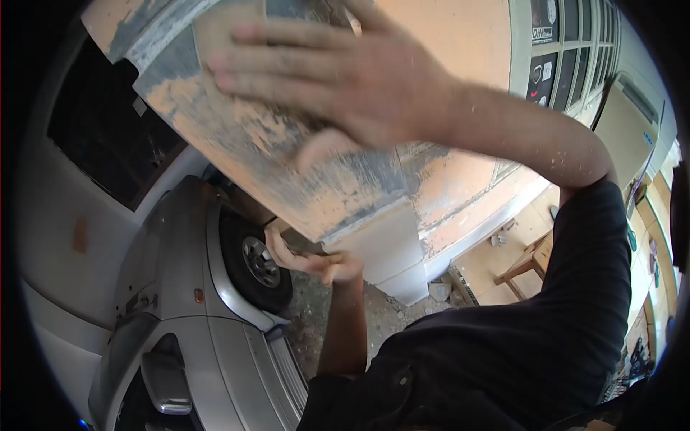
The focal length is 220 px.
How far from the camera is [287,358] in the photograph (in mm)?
1125

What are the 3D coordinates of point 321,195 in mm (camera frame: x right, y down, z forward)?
(-36, -24, 250)

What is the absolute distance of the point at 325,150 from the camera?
0.16 meters

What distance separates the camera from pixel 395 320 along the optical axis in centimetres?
139.2

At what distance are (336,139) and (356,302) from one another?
295 mm

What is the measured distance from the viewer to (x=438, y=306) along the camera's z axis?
132.5 cm

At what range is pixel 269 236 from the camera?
0.29m

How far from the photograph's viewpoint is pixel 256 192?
0.21m

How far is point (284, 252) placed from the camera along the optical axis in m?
0.29

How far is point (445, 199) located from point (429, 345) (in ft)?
1.26

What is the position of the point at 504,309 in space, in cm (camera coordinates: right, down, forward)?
(19.7, 12.2, 21.7)

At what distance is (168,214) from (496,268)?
2.03 metres

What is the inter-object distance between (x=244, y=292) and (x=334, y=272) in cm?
103.1

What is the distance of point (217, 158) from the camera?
0.533 feet

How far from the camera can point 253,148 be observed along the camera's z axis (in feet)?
0.56

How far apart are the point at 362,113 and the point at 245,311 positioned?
120.8 centimetres

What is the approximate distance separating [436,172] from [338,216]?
0.26 metres

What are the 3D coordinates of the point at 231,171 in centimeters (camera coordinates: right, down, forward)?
(-11.2, -4.1, 17.9)
